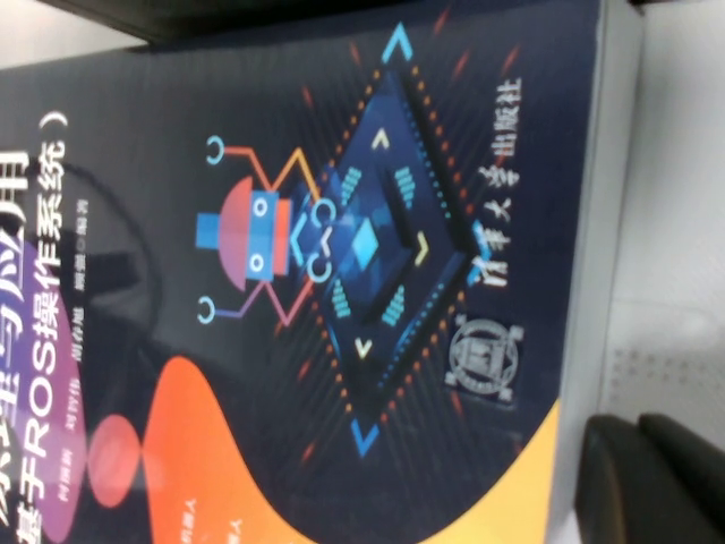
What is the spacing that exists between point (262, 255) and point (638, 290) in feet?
0.243

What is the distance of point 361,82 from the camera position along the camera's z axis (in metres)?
0.128

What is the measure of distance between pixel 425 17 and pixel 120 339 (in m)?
0.106

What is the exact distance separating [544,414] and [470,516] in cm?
2.2

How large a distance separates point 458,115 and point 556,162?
0.063 feet

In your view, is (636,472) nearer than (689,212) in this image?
Yes

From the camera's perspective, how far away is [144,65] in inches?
6.55

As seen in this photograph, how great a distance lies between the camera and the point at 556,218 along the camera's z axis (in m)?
0.108

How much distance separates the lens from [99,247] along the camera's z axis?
0.176 meters

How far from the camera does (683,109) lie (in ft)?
0.412

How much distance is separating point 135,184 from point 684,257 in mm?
122

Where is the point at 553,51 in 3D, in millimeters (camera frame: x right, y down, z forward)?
(30, -37, 108)

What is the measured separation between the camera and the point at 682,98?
0.126m

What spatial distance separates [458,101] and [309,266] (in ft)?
0.140

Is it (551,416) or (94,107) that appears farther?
(94,107)

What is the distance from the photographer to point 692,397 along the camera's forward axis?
12.5 cm

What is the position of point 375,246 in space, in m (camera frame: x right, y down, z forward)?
(0.003, -0.007, 0.127)

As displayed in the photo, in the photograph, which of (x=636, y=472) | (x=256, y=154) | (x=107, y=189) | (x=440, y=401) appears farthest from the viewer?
(x=107, y=189)

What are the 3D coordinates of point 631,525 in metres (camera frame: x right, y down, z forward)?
(0.033, 0.029, 0.084)

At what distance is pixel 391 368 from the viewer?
125 millimetres

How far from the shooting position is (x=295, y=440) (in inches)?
5.45

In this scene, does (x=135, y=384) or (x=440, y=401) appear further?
(x=135, y=384)

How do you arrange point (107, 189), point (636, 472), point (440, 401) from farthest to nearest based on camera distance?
1. point (107, 189)
2. point (440, 401)
3. point (636, 472)
